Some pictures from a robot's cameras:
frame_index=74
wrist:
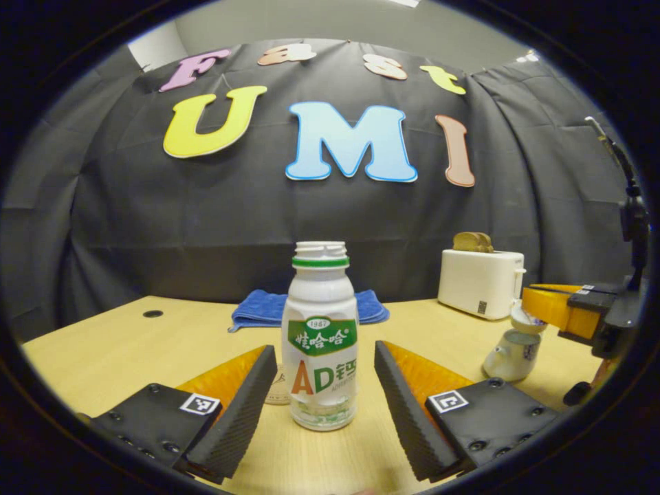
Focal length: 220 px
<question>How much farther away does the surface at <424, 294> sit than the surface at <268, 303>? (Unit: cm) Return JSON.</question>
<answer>{"result_cm": 13.2}</answer>
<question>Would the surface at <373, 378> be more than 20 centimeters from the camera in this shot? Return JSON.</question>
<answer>{"result": true}</answer>
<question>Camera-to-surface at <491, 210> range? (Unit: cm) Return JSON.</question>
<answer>{"result_cm": 69.5}</answer>
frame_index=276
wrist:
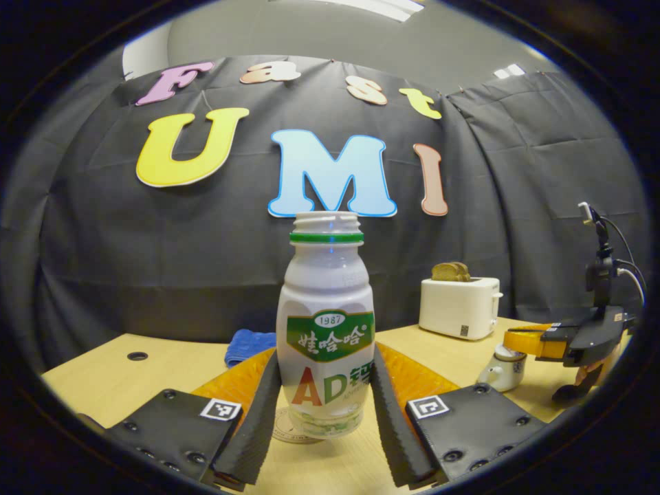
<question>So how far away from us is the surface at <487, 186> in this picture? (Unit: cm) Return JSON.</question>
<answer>{"result_cm": 73.4}</answer>
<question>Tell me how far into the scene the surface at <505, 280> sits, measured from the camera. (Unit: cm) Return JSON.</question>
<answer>{"result_cm": 66.1}</answer>
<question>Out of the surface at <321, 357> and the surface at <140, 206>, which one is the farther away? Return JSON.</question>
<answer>{"result": "surface at <140, 206>"}</answer>
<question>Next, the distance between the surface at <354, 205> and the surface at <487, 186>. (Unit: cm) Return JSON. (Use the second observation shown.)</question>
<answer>{"result_cm": 64.0}</answer>
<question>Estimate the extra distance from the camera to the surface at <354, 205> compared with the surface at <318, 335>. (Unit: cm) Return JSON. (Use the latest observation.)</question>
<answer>{"result_cm": 52.2}</answer>
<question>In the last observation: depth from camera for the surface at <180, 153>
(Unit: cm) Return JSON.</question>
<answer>{"result_cm": 47.8}</answer>
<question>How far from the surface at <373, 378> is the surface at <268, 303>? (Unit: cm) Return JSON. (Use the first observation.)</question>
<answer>{"result_cm": 34.4}</answer>
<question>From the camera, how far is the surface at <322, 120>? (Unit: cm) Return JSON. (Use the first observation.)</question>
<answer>{"result_cm": 57.8}</answer>
